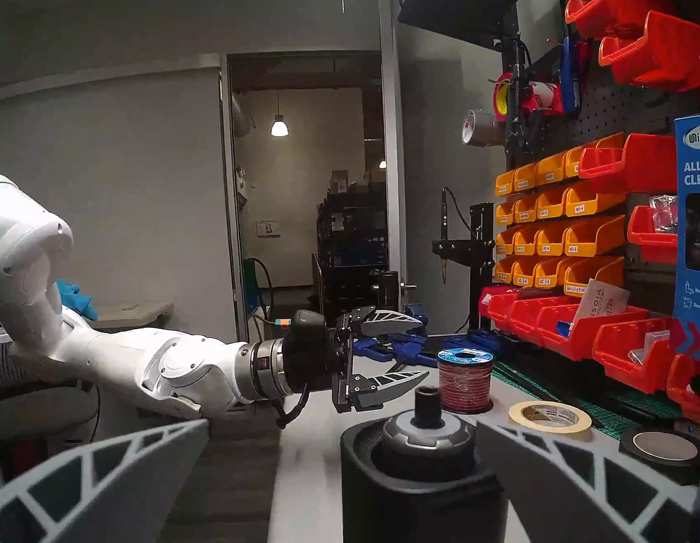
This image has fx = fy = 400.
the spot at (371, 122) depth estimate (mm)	4294
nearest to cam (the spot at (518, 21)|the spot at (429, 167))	spot at (518, 21)
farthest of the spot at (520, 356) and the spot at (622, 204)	spot at (520, 356)
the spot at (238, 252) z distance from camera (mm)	2632
